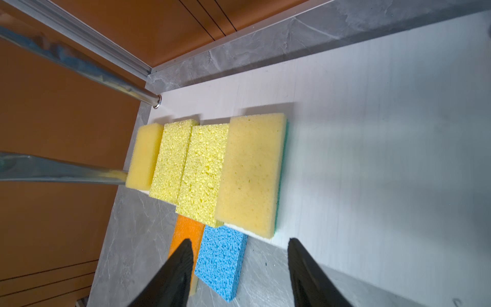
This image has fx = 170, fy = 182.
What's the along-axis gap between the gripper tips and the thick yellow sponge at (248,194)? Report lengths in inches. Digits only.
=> 3
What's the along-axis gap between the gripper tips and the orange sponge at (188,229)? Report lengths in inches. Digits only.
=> 6
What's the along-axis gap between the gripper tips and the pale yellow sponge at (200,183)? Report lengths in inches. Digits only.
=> 5
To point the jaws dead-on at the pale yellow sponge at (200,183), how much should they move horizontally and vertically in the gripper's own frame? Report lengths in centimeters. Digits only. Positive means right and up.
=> -5, -5
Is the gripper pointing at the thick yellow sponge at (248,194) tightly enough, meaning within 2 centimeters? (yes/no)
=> No.
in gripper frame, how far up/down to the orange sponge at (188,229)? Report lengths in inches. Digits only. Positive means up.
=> -7
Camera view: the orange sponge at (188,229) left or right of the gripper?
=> left
